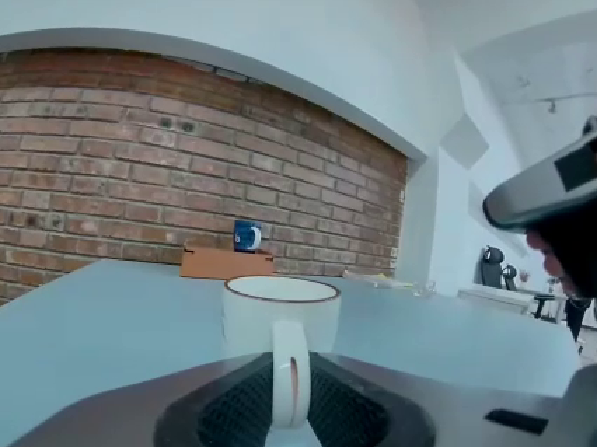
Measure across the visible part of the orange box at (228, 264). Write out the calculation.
Real size ~ 23.2 cm
Edges: (183, 261), (272, 267)
Apparent size = sqrt((272 - 183)**2 + (267 - 261)**2) = 89 px
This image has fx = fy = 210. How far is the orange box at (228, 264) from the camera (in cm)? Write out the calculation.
Depth = focal length * real size / apparent size = 210 * 23.2 / 89 = 54.7 cm
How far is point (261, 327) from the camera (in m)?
0.11
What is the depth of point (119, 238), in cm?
53.4
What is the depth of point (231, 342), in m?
0.12
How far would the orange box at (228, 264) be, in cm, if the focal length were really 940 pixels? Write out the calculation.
Depth = focal length * real size / apparent size = 940 * 23.2 / 89 = 245.0 cm
